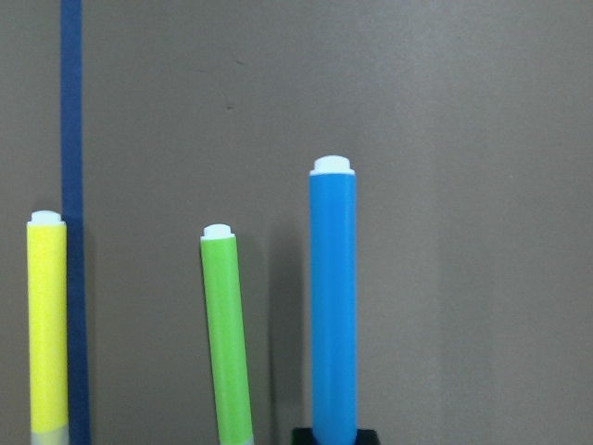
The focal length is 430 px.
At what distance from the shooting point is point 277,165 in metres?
0.206

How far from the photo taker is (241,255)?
0.206m

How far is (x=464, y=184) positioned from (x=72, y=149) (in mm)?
188

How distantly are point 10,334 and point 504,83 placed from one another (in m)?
0.266

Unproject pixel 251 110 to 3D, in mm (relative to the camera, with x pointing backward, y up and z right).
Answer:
(-205, 53, -22)

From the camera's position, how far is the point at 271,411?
8.15 inches

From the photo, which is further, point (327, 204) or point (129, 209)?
point (129, 209)

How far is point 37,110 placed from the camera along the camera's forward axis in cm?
20.4

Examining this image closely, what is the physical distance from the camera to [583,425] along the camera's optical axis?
20.6 centimetres

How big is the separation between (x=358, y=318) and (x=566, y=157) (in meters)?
0.126

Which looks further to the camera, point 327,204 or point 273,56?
point 273,56

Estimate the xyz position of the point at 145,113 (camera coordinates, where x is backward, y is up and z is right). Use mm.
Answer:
(-205, 51, -73)

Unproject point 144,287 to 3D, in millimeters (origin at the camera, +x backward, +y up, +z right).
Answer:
(-206, -32, -73)

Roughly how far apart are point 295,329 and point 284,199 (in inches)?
2.47

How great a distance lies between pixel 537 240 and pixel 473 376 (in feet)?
0.238

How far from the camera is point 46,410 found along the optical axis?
0.194m

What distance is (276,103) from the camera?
20.5 centimetres

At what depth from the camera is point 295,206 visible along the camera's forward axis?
206mm

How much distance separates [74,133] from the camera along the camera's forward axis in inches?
8.04

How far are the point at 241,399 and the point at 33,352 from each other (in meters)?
0.097
